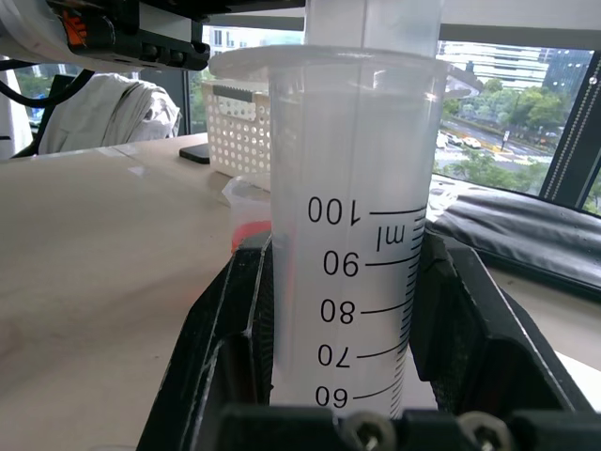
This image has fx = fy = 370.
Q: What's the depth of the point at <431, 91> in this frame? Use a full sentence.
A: The point at <431, 91> has a depth from the camera of 71 millimetres.
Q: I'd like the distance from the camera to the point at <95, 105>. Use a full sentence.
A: Relative to the camera, the point at <95, 105> sits at a depth of 963 millimetres.
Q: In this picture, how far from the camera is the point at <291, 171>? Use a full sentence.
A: Along the camera's viewing axis, the point at <291, 171> is 74 millimetres out.
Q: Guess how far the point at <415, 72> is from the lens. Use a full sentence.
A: Measured from the camera, the point at <415, 72> is 68 millimetres away.
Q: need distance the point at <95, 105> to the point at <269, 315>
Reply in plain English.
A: Straight-line distance, the point at <95, 105> to the point at <269, 315>: 1080 millimetres.
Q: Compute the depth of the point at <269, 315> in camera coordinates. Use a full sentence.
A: The z-distance from the camera to the point at <269, 315> is 77 millimetres.
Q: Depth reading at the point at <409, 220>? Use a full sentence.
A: The point at <409, 220> appears at a camera distance of 75 millimetres.
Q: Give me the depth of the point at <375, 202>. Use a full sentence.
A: Relative to the camera, the point at <375, 202> sits at a depth of 72 millimetres.
